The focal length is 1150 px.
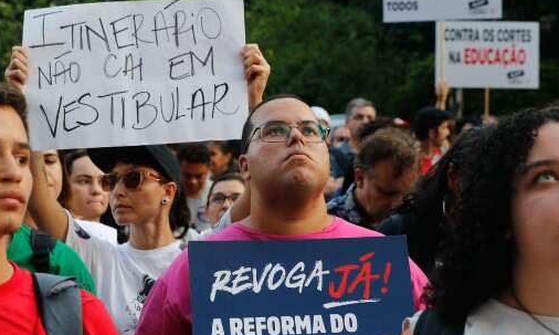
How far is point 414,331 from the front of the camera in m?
2.92

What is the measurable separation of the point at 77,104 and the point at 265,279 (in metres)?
1.40

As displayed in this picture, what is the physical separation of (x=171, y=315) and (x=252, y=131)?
775mm

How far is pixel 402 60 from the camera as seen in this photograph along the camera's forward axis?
1077 inches

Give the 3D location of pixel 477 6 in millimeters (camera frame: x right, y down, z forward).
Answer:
(2096, -1705, 12169)

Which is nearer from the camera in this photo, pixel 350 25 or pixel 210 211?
pixel 210 211

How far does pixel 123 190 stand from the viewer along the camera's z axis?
17.4ft

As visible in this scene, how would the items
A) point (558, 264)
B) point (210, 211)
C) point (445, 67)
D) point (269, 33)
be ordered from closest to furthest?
point (558, 264) < point (210, 211) < point (445, 67) < point (269, 33)

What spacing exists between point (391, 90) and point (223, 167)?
15232 millimetres

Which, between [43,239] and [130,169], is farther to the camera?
[130,169]

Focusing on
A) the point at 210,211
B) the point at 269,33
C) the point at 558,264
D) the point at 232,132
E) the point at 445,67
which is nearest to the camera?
the point at 558,264

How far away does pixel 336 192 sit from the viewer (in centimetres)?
897

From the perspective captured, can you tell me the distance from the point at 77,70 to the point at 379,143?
1.70m

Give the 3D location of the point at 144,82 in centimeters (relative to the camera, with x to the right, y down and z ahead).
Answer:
(-57, -36, 486)

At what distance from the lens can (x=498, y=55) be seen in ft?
42.9

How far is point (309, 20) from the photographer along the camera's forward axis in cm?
2472

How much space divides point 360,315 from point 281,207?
458 millimetres

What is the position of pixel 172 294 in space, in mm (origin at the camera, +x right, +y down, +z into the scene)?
(-348, 414, 3763)

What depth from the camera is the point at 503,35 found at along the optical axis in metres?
13.1

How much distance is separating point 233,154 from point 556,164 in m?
7.27

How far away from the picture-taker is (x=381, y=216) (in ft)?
19.1

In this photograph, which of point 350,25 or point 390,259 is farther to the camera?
point 350,25

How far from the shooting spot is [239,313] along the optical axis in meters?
3.71
